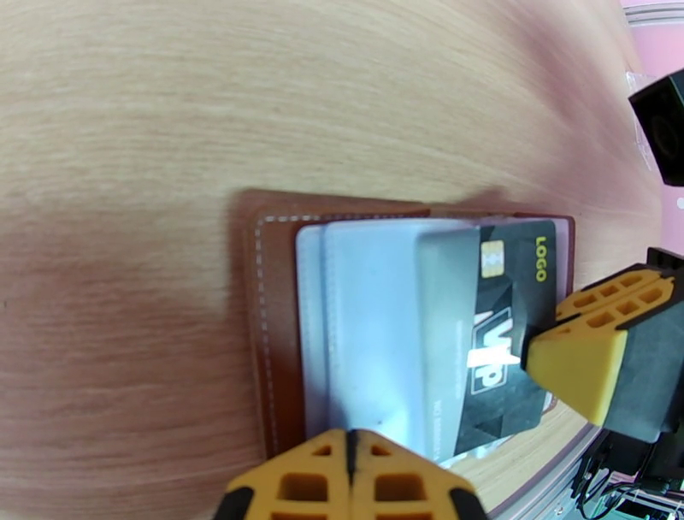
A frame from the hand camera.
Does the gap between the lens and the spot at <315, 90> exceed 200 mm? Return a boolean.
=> False
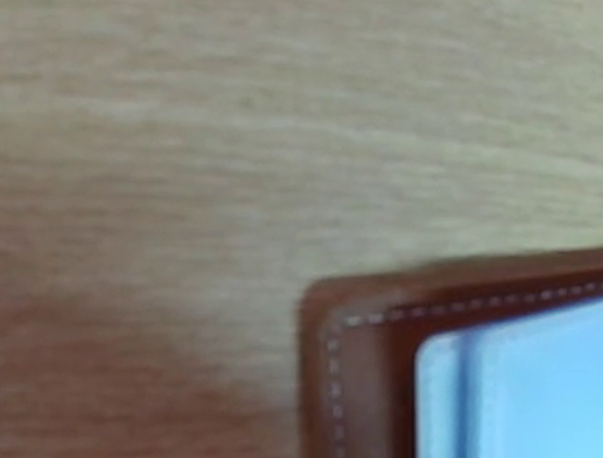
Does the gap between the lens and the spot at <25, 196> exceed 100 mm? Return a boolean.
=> False
